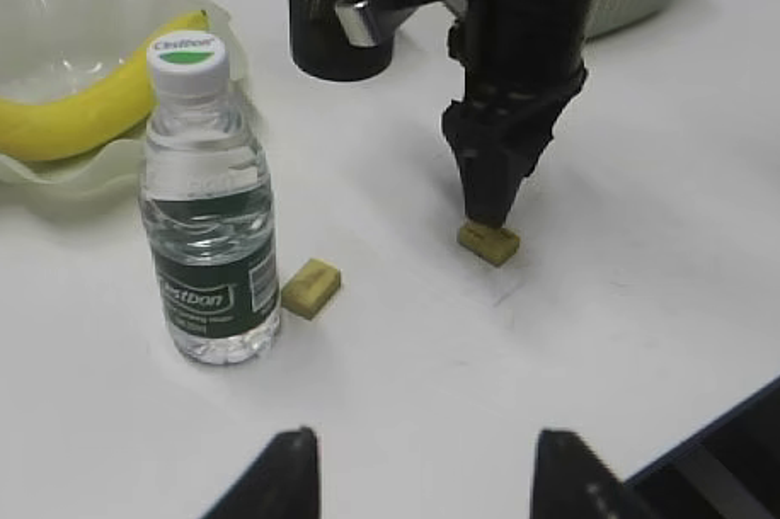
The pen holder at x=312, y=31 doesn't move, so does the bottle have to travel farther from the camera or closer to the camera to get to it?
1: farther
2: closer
1
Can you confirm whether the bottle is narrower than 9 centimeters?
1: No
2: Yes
2
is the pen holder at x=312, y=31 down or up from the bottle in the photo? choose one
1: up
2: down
1
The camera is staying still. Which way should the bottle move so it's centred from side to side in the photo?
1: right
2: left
1
